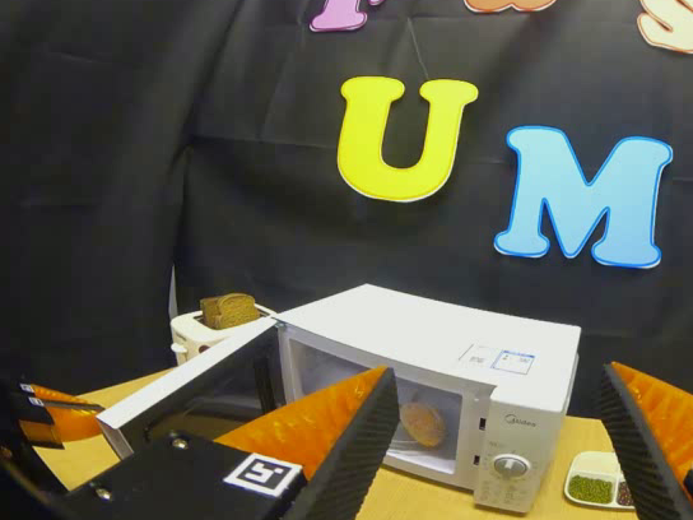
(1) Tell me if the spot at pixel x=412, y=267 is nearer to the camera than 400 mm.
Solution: nope
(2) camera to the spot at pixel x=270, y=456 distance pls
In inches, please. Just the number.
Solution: 3.8
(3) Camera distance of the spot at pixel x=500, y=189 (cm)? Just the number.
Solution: 75.2
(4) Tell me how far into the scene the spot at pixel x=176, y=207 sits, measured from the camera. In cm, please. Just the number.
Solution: 102.9
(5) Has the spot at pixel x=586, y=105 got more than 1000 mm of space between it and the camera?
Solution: nope
